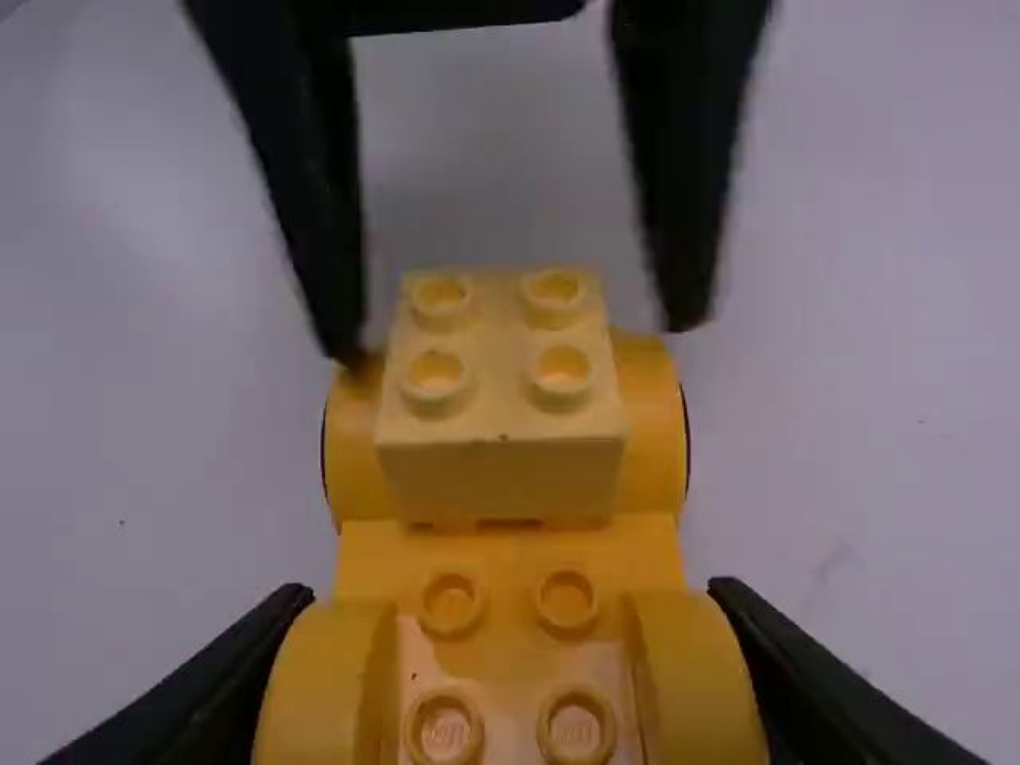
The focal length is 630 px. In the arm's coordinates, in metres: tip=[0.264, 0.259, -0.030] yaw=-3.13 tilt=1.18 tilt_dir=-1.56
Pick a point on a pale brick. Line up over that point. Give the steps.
Pale brick: pixel (502, 462)
Where the gripper would land: (516, 618)
Error right in the picture ≈ -0.001 m
Error up in the picture ≈ 0.010 m
Picture right, in the arm's axes = (cos(yaw), sin(yaw)) = (cos(-3.13), sin(-3.13)) = (-1.000, -0.012)
Picture up, in the arm's axes = (-sin(yaw), cos(yaw)) = (0.012, -1.000)
Move = error right × picture right + error up × picture up = -0.001 × (-1.000, -0.012) + 0.010 × (0.012, -1.000) = (0.001, -0.010) m
New position = tip + move = (0.264, 0.259) + (0.001, -0.010) = (0.265, 0.249) m
Distance to move = √(0.001² + (-0.010)²) = 0.010 m
Lined up already (within 0.02 m)? 0.010 < 0.02, so yes
